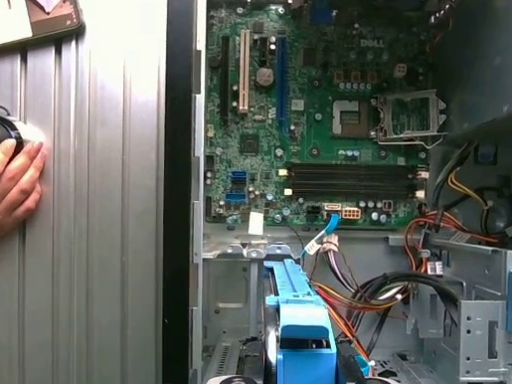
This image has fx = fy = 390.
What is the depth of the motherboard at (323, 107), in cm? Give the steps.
True size ≈ 23.5 cm
Opposite edges: (320, 225), (326, 8)
Size in the image = √((326 − 320)² + (225 − 8)²) = 217 px
Depth = focal length × true size ÷ size in the image = 390 × 23.5 ÷ 217 = 42.2 cm
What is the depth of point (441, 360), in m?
0.388
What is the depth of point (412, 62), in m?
0.428
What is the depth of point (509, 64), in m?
0.299
